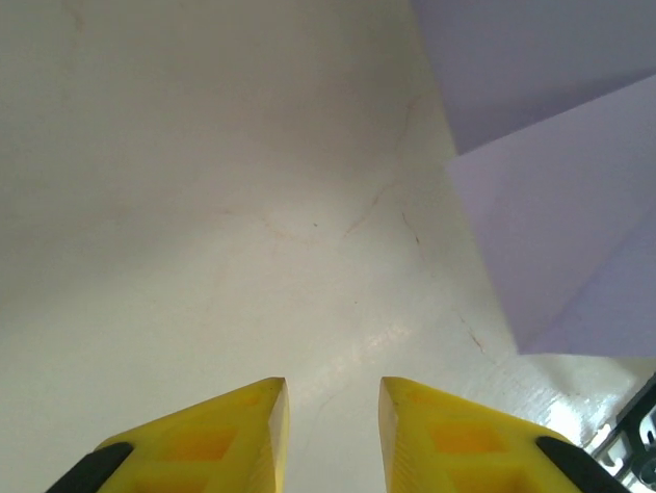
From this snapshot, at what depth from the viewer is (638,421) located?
30.6 centimetres

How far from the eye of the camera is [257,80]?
199 millimetres

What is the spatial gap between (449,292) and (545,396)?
10.9cm

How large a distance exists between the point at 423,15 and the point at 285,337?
196 millimetres

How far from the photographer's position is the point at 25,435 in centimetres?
15.9

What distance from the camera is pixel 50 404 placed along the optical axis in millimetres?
162

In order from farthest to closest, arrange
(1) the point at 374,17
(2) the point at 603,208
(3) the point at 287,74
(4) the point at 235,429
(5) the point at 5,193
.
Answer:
1. (1) the point at 374,17
2. (3) the point at 287,74
3. (5) the point at 5,193
4. (2) the point at 603,208
5. (4) the point at 235,429

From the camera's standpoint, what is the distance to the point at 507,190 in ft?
0.480

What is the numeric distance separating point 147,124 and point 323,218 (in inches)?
3.66

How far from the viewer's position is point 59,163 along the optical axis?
165 mm

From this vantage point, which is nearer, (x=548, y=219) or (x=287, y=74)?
(x=548, y=219)

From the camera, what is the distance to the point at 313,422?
20.7 centimetres

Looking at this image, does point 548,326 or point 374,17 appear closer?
point 548,326

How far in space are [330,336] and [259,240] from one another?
0.061 metres

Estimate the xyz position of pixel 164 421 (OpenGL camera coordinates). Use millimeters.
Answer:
(-29, -31, -71)

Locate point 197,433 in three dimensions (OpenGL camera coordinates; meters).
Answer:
(-0.023, -0.033, -0.071)

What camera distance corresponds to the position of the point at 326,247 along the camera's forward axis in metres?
0.212

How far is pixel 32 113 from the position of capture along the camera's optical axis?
0.162 meters

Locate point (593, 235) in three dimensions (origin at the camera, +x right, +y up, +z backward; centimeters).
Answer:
(9.1, 0.4, -13.9)

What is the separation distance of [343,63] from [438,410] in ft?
0.632

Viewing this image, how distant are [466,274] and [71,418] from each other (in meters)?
0.213

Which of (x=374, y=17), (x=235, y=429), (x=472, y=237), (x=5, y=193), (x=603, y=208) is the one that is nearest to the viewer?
(x=235, y=429)

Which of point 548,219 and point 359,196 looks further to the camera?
point 359,196
